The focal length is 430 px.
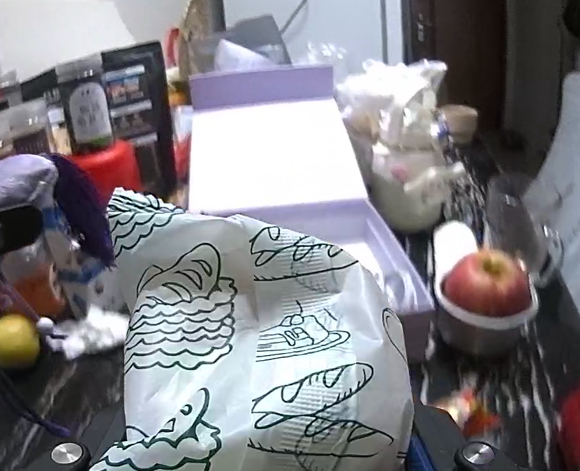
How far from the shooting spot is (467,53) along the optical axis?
3396mm

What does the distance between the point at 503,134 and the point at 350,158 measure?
3424 millimetres

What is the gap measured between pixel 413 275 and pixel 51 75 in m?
0.527

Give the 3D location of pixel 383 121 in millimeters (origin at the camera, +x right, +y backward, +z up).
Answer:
(121, -534, 148)

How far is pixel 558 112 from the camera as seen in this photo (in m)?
2.595

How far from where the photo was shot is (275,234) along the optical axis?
0.103 meters

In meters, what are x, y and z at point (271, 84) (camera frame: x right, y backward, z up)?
(-0.027, -0.630, 0.231)

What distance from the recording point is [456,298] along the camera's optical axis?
1.105 feet

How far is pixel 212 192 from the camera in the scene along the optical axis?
1.738 ft

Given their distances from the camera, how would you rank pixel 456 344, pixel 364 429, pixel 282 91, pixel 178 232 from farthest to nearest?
pixel 282 91 > pixel 456 344 > pixel 178 232 > pixel 364 429

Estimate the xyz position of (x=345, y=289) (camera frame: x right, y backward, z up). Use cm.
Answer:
(1.3, -10.0, -1.3)

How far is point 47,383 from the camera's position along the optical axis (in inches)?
13.56

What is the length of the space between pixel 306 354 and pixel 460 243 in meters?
0.436

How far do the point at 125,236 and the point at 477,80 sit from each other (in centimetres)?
406.0

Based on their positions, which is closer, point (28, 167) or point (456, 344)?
point (28, 167)

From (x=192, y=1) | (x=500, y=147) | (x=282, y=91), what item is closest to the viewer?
(x=282, y=91)

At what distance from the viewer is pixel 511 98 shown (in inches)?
134.39

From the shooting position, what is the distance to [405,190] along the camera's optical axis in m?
0.498

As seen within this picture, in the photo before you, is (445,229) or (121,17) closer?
(445,229)

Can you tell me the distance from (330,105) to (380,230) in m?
0.252

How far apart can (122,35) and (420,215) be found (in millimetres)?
664

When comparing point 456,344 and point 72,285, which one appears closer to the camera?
point 456,344

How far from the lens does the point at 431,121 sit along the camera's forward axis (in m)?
0.503
